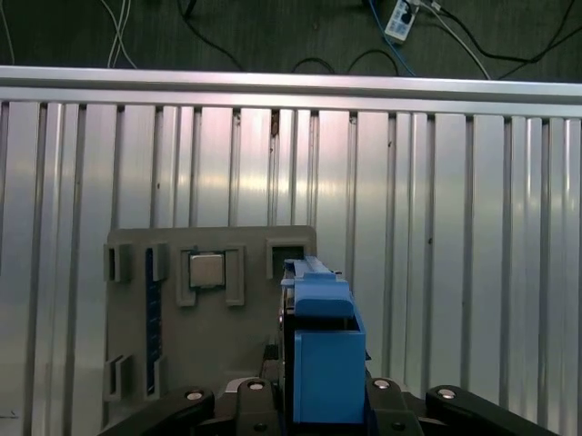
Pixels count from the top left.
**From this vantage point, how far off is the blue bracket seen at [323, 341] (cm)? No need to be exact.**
11 cm.

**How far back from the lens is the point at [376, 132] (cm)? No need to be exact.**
37 cm.

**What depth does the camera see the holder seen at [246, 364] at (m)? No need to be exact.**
0.35 m.

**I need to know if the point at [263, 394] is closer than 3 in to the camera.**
Nope.

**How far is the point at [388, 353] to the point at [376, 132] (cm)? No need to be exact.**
23 cm.

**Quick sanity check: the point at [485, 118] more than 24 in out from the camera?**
Nope.

